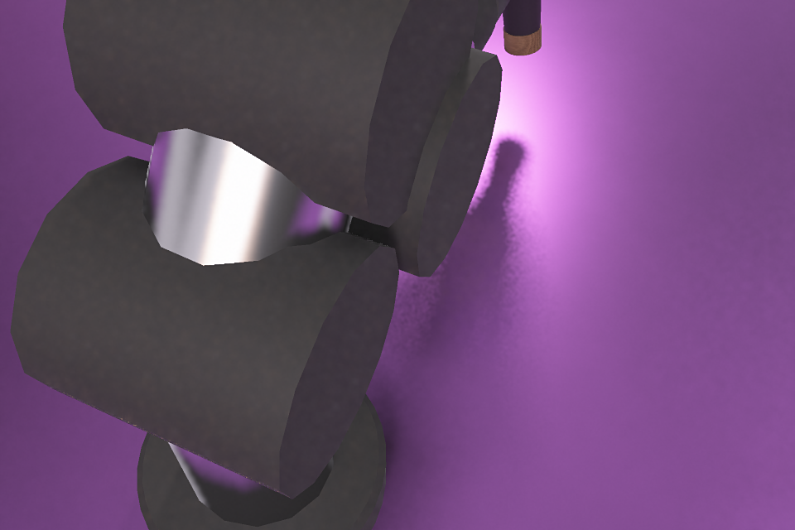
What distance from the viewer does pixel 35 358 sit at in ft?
0.92

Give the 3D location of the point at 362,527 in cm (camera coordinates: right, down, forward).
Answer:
(-1.9, 13.8, 39.5)

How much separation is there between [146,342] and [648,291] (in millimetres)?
380

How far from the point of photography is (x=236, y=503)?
36.6 centimetres

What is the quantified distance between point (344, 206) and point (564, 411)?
27.2 cm

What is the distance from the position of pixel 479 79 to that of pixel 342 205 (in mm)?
93

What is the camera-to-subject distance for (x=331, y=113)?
0.23 m

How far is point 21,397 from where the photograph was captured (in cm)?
47.1

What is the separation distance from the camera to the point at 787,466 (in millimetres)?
452

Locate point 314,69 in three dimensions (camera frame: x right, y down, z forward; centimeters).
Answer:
(-2.5, -5.9, 22.6)

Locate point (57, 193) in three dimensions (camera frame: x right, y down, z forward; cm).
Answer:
(-26.2, -5.5, 57.7)

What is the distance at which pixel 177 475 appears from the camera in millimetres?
406

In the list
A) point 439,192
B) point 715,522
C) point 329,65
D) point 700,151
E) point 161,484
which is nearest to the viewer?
point 329,65

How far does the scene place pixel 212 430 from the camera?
0.26m

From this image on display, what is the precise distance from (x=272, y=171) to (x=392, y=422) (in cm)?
25.1

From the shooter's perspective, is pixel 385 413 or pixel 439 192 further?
pixel 385 413

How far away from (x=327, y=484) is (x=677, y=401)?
0.759 feet

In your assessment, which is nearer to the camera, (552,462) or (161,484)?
(161,484)

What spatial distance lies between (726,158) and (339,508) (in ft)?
1.41

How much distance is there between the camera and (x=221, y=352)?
0.25m

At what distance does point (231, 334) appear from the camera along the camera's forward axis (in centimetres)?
25.1

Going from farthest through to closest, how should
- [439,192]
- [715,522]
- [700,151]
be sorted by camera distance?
[700,151]
[715,522]
[439,192]

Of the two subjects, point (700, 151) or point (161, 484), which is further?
point (700, 151)
